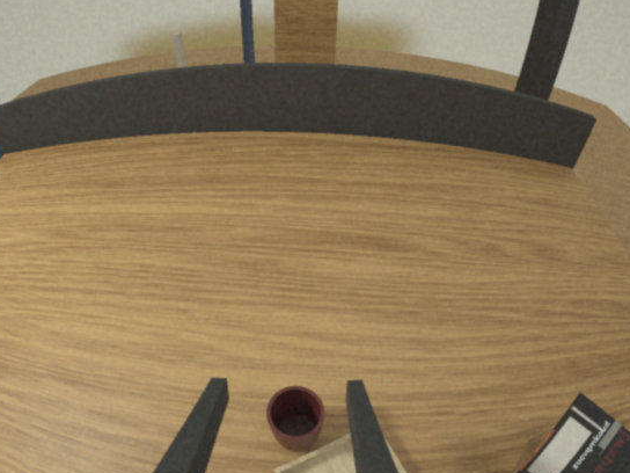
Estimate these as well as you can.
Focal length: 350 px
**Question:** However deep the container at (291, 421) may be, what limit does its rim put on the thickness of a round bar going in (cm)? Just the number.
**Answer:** 3.6

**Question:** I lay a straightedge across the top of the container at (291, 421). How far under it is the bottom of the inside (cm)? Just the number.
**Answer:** 6.4

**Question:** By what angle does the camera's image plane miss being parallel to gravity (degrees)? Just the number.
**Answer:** 46

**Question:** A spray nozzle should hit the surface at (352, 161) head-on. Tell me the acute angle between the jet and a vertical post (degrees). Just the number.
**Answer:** 0

